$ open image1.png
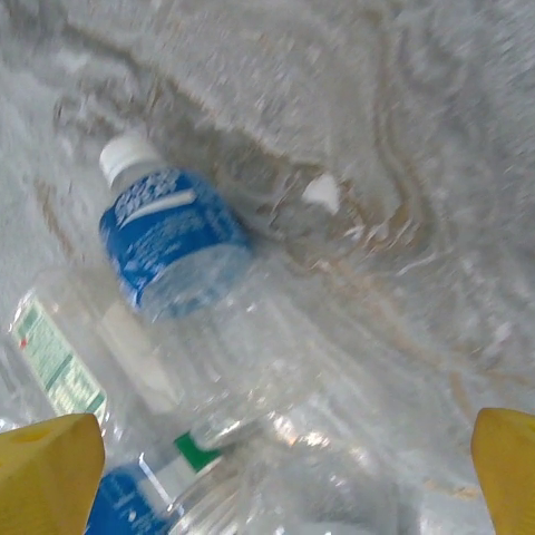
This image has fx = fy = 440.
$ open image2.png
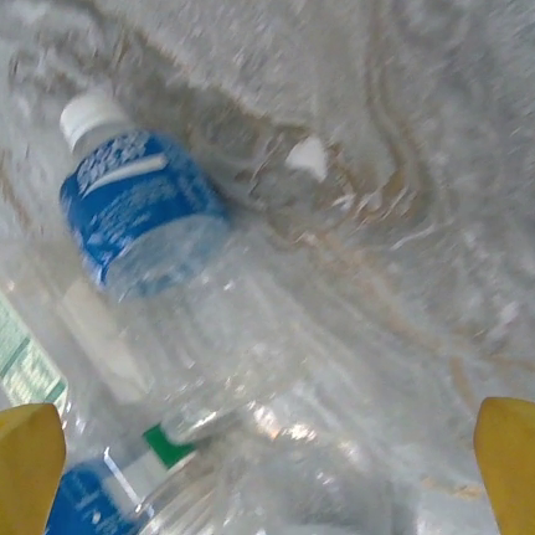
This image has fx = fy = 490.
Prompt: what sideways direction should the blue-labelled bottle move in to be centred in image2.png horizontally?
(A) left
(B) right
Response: (B) right

